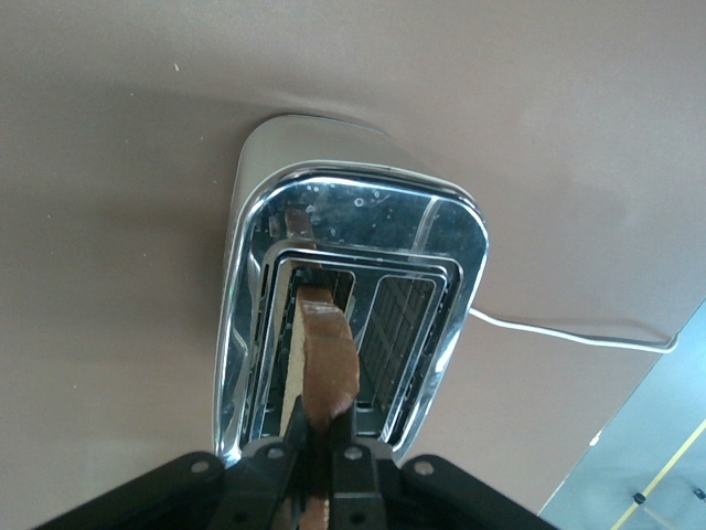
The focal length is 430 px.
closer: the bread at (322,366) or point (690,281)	The bread at (322,366).
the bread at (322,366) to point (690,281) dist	654 millimeters.
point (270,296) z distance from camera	239 millimeters.
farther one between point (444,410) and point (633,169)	Point (444,410).
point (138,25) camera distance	317 millimeters.
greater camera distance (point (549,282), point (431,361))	Point (549,282).
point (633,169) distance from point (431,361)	370 millimeters.
